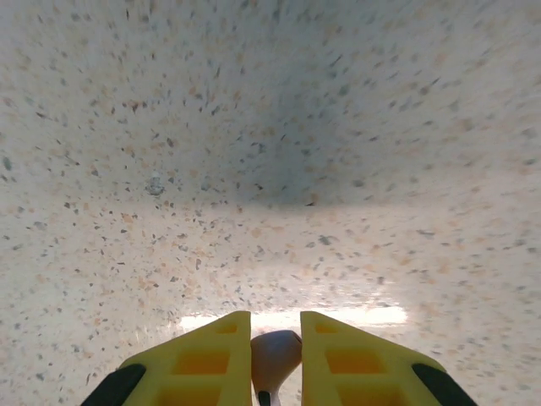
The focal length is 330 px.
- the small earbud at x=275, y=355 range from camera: 3 inches.
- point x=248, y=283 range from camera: 6 inches.
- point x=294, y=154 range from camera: 5 inches.
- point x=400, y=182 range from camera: 5 inches.
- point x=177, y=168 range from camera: 5 inches.
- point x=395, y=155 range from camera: 5 inches.
